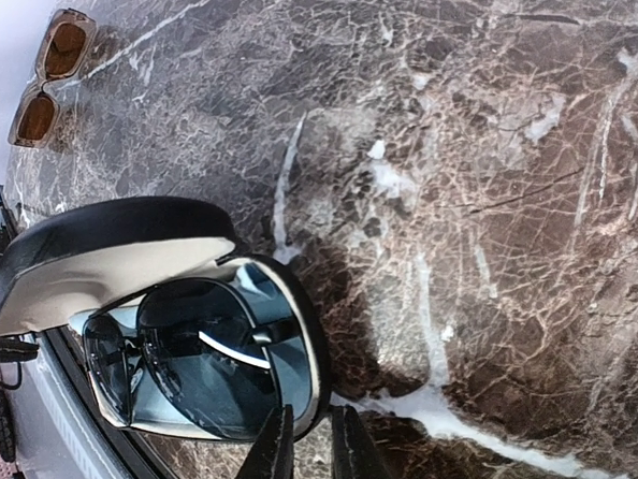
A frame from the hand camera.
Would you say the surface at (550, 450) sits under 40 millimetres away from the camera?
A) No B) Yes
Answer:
A
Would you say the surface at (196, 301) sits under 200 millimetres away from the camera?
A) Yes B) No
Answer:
A
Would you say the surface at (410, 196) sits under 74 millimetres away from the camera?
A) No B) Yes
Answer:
A
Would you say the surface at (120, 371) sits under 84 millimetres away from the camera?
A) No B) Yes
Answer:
A
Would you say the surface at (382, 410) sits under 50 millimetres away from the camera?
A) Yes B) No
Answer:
B
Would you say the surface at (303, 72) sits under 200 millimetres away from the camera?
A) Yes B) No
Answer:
A
